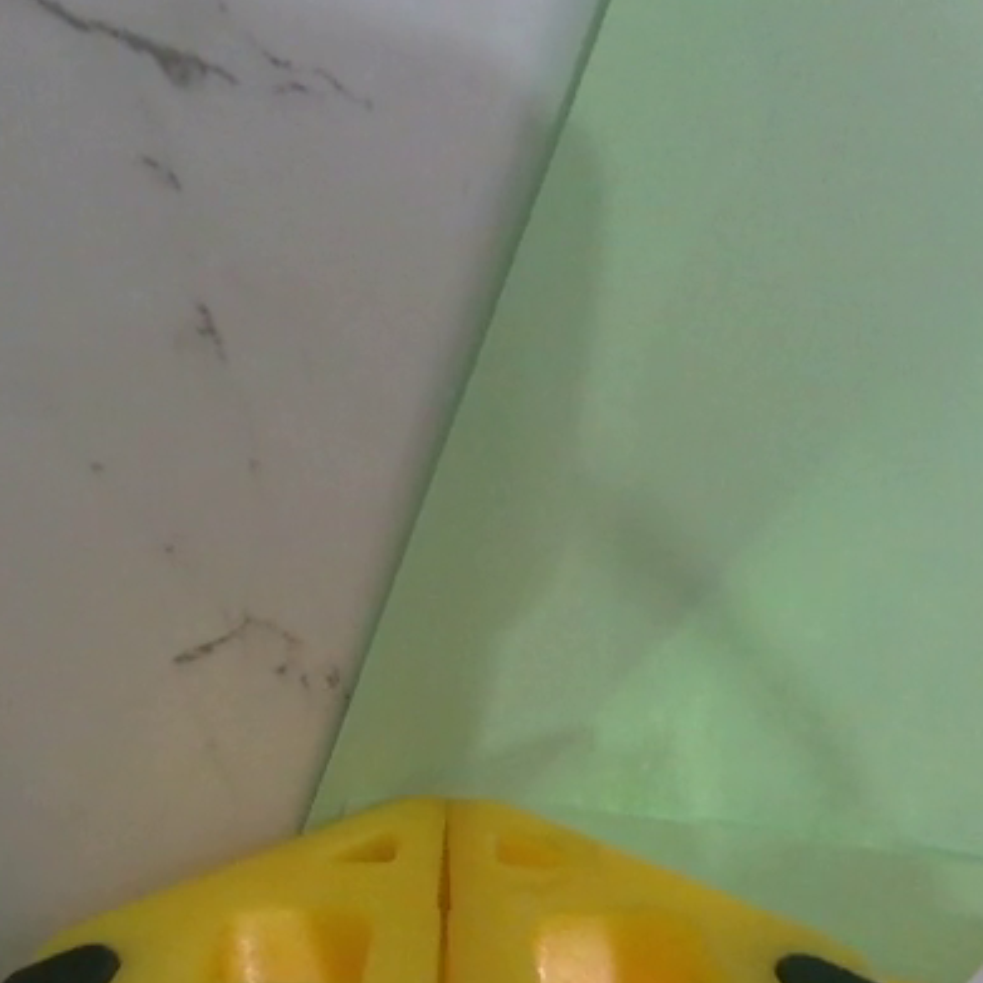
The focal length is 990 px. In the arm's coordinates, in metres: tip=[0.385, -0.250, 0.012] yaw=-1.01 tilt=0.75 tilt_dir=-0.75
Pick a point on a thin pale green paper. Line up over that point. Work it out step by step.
Thin pale green paper: at (700, 622)
Spot straight below the gripper: (446, 850)
Error right in the image ≈ 0.037 m
Error up in the image ≈ 0.013 m
Image right, in the arm's axes = (cos(yaw), sin(yaw)) = (cos(-1.01), sin(-1.01)) = (0.532, -0.847)
Image up, in the arm's axes = (-sin(yaw), cos(yaw)) = (0.847, 0.532)
Move = error right × image right + error up × image up = 0.037 × (0.532, -0.847) + 0.013 × (0.847, 0.532) = (0.031, -0.024) m
Goal = tip + move = (0.385, -0.250) + (0.031, -0.024) = (0.416, -0.274) m
Distance to move = √(0.031² + (-0.024)²) = 0.039 m
Lined up before the move (within 0.02 m)? 0.039 ≥ 0.02, so no
